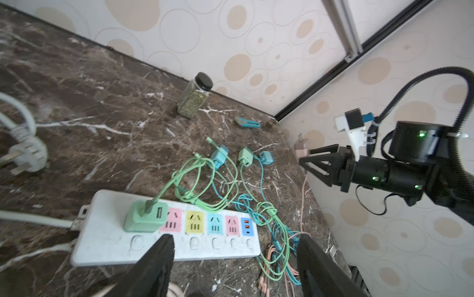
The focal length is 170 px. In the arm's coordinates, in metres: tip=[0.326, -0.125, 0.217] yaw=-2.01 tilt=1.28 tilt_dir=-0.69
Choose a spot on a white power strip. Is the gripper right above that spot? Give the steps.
White power strip: at (102, 247)
Going straight down, the gripper lands at: (128, 281)
Gap right in the picture: about -0.046 m
Gap up in the picture: about 0.027 m
Picture right, in the arm's axes = (cos(yaw), sin(yaw)) = (cos(-2.01), sin(-2.01)) = (-0.425, -0.905)
Picture up, in the arm's axes = (-sin(yaw), cos(yaw)) = (0.905, -0.425)
Move = gap right * picture right + gap up * picture up = -0.046 * (-0.425, -0.905) + 0.027 * (0.905, -0.425) = (0.044, 0.030) m
New position = tip + move = (0.326, -0.125) + (0.044, 0.030) = (0.370, -0.095) m
Length of the move = sqrt(0.044^2 + 0.030^2) = 0.053 m
Lined up (within 0.02 m)? 0.053 >= 0.02, so no
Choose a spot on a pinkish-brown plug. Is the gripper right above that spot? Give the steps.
Pinkish-brown plug: at (300, 149)
Going straight down, the gripper lands at: (128, 281)
Gap right in the picture: about 0.235 m
Gap up in the picture: about 0.226 m
Picture right, in the arm's axes = (cos(yaw), sin(yaw)) = (cos(-2.01), sin(-2.01)) = (-0.425, -0.905)
Picture up, in the arm's axes = (-sin(yaw), cos(yaw)) = (0.905, -0.425)
Move = gap right * picture right + gap up * picture up = 0.235 * (-0.425, -0.905) + 0.226 * (0.905, -0.425) = (0.105, -0.309) m
New position = tip + move = (0.326, -0.125) + (0.105, -0.309) = (0.431, -0.434) m
Length of the move = sqrt(0.105^2 + (-0.309)^2) = 0.326 m
Lined up (within 0.02 m)? 0.326 >= 0.02, so no
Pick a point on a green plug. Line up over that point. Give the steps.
Green plug: at (145, 217)
Going straight down, the gripper lands at: (128, 281)
Gap right in the picture: about -0.021 m, ignoring height (the point only appears right of the landing spot because of the viewpoint)
Gap up in the picture: about 0.051 m
Picture right, in the arm's axes = (cos(yaw), sin(yaw)) = (cos(-2.01), sin(-2.01)) = (-0.425, -0.905)
Picture up, in the arm's axes = (-sin(yaw), cos(yaw)) = (0.905, -0.425)
Move = gap right * picture right + gap up * picture up = -0.021 * (-0.425, -0.905) + 0.051 * (0.905, -0.425) = (0.055, -0.003) m
New position = tip + move = (0.326, -0.125) + (0.055, -0.003) = (0.381, -0.128) m
Length of the move = sqrt(0.055^2 + (-0.003)^2) = 0.055 m
Lined up before moving (within 0.02 m)? 0.055 >= 0.02, so no
